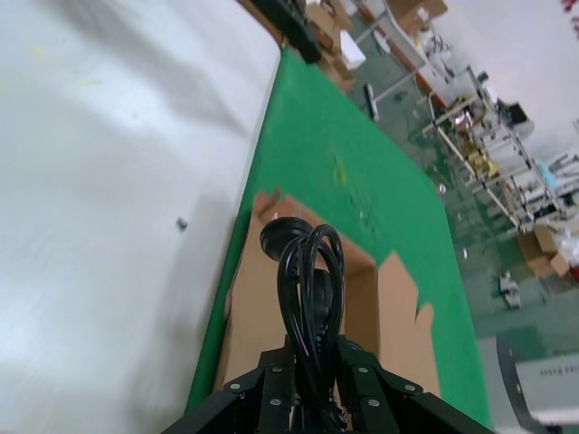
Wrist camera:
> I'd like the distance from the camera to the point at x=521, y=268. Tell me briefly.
4.37 metres or so.
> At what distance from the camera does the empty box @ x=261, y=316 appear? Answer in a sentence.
I'd estimate 0.37 metres.
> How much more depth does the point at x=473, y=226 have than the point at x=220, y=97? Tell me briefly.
3.36 metres more distance.
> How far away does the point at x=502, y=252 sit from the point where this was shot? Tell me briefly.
Close to 4.15 metres.
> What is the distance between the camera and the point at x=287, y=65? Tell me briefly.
Somewhere near 0.69 metres.
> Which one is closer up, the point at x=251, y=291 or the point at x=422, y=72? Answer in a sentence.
That's the point at x=251, y=291.
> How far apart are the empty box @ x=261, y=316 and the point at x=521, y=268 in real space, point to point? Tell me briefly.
Somewhere around 4.96 metres.
